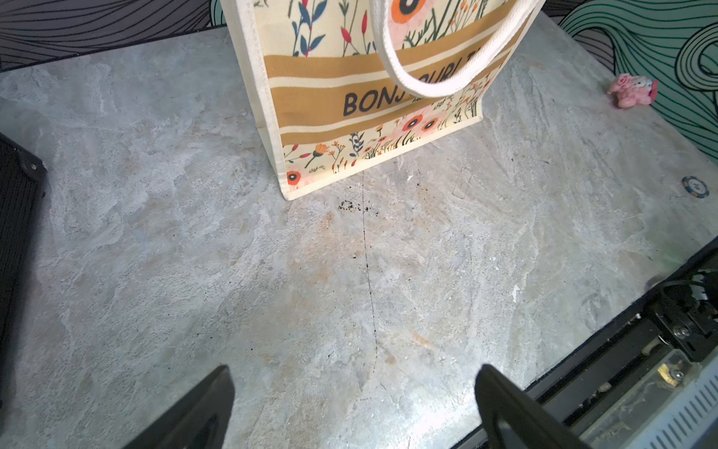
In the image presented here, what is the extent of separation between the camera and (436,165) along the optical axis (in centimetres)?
39.6

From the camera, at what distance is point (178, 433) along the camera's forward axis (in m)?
0.06

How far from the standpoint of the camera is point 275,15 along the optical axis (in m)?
0.18

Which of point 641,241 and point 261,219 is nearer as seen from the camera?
point 261,219

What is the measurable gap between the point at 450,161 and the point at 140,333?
46.2 cm

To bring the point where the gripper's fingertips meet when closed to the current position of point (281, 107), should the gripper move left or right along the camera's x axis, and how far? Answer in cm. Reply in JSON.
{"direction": "left", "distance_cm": 6.8}

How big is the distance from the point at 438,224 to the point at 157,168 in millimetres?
406

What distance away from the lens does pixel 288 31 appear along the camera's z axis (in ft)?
0.61

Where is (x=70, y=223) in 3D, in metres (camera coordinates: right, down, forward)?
(-0.359, -0.007, 0.317)

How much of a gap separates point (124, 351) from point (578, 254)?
584 millimetres

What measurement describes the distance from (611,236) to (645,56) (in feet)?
1.48

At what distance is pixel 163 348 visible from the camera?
27.6 centimetres

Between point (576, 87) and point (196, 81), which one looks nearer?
point (196, 81)

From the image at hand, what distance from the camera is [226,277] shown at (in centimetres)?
30.9

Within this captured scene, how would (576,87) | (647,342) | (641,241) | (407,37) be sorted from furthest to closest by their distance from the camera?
1. (576,87)
2. (641,241)
3. (647,342)
4. (407,37)

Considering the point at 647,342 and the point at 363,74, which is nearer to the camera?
the point at 363,74

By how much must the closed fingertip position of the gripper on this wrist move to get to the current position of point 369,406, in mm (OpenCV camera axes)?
(16, 129, 177)

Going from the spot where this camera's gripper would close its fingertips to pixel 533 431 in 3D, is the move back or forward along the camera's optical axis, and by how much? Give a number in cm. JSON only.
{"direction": "back", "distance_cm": 3.0}

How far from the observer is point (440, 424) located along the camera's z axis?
0.27 m

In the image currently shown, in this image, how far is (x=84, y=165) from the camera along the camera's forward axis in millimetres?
348

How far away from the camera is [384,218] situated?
355mm

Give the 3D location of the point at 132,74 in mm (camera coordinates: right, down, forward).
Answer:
(-367, -240, 416)

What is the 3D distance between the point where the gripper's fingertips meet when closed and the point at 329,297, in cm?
21.9

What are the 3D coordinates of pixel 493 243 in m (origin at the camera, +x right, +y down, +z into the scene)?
(0.197, 0.019, 0.355)

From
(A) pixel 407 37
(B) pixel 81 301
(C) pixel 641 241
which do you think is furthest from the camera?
(C) pixel 641 241

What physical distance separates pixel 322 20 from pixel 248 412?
1.136ft

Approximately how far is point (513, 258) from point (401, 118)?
237mm
